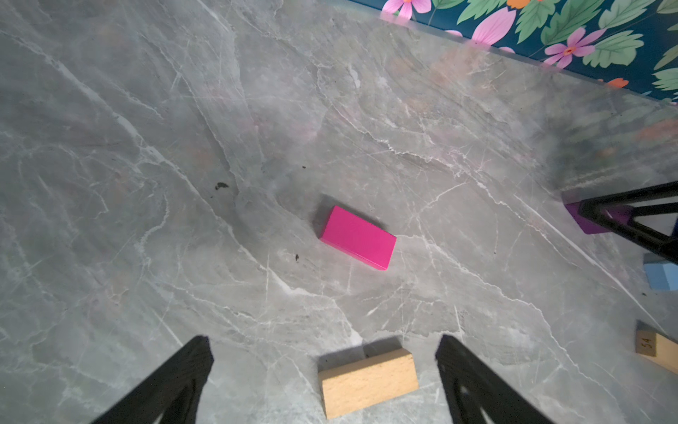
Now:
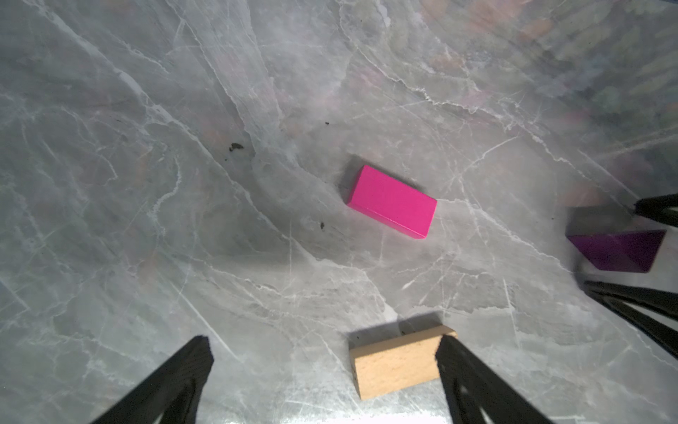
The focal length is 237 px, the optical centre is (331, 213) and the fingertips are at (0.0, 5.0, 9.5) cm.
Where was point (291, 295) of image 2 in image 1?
[266, 322]
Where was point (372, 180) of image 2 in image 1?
[341, 218]
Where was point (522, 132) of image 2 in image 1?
[468, 179]
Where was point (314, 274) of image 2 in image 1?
[288, 302]
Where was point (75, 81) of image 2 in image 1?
[74, 123]
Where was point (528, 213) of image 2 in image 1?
[474, 248]
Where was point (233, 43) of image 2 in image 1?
[224, 96]
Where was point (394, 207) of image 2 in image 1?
[360, 242]
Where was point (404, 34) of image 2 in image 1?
[371, 94]
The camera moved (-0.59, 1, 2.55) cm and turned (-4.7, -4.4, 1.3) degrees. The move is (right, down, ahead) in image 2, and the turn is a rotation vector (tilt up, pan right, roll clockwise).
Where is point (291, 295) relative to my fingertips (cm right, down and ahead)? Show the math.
Match in image 1: (266, 322)
Lens distortion: small
Without the rotation = (266, 322) rotated by (4.7, 4.4, -1.3) degrees = (289, 299)
Parallax in y = 299 - 295 = 4 px, too small to triangulate
Depth: about 16.5 cm
Right of the camera: about -2.7 cm
Down from the camera: about 5.4 cm
Offset = (right, down, depth) - fingertips = (-2.7, 5.4, 16.5) - (0.0, 5.0, 9.5) = (-2.7, 0.4, 7.0) cm
Would closing now pinch that exact spot? no
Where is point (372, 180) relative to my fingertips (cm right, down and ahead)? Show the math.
Match in image 1: (341, 218)
Lens distortion: small, but non-square pixels can throw off triangulation
Depth: about 16.9 cm
Right of the camera: about 2.9 cm
Down from the camera: about -2.2 cm
Offset = (right, down, depth) - fingertips = (2.9, -2.2, 16.9) - (0.0, 5.0, 9.5) = (2.9, -7.2, 7.4) cm
Would closing now pinch that exact spot? no
